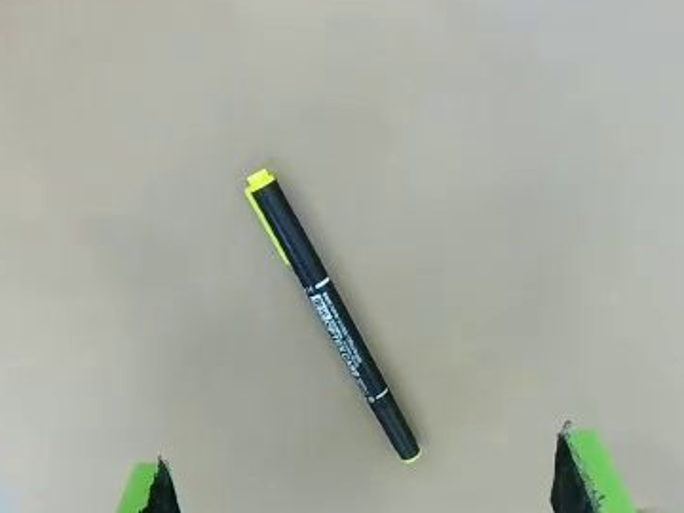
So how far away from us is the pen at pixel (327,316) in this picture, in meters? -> The pen at pixel (327,316) sits about 0.262 m away.
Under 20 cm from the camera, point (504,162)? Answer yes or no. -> no
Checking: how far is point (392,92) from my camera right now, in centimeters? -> Approximately 24.8 cm.
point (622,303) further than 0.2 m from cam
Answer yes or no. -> yes
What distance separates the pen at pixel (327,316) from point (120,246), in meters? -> Roughly 0.089 m.
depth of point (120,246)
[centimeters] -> Its depth is about 27.0 cm.
